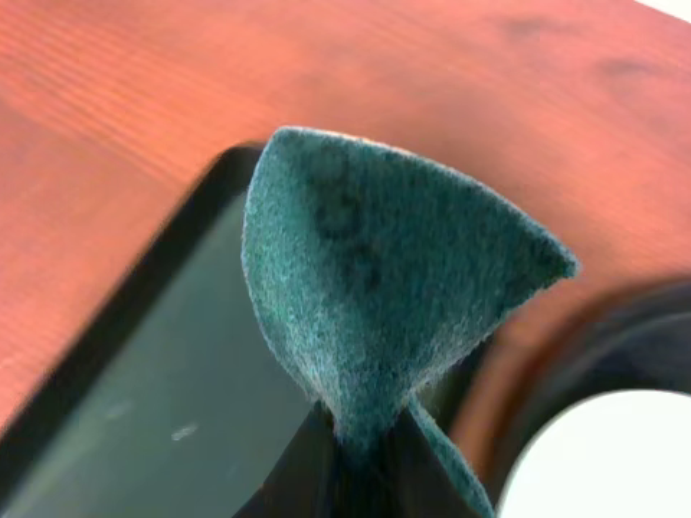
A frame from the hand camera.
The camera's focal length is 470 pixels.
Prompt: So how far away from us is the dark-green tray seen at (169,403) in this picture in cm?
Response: 25.9 cm

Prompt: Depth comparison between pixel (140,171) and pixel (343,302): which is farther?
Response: pixel (140,171)

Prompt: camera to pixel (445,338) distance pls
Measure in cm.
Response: 8.1 cm

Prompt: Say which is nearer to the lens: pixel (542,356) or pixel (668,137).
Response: pixel (542,356)

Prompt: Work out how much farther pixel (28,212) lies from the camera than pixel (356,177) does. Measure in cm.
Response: 21.2 cm

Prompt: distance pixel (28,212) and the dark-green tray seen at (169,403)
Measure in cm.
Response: 15.4 cm

